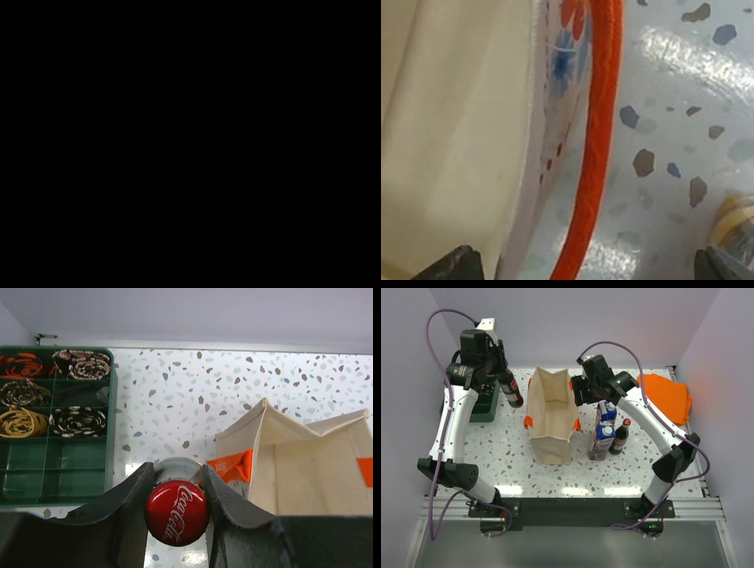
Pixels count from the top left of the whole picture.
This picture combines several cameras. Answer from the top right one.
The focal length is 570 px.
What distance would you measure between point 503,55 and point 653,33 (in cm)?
10.1

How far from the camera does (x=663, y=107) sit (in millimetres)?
385

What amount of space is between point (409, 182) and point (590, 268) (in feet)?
0.470

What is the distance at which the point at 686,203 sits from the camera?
387 millimetres

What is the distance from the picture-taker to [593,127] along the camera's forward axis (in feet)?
0.874

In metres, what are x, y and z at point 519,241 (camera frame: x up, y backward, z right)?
(-0.029, -0.162, -0.014)

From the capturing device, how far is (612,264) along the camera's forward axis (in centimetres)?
39.7

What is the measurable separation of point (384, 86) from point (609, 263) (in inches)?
7.61

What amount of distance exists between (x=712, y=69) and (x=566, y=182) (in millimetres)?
125

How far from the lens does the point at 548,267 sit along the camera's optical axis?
405 millimetres

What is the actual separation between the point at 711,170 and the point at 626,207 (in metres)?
0.063

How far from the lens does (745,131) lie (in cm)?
37.8

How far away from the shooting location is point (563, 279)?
0.873 ft

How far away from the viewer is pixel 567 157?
0.397 metres

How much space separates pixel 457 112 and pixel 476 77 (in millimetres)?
28

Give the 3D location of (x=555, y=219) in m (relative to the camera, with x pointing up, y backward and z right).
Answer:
(-0.057, -0.401, -0.008)

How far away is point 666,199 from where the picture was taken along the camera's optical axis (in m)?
0.389

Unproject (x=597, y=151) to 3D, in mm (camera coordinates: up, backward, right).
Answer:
(-6, -274, 15)
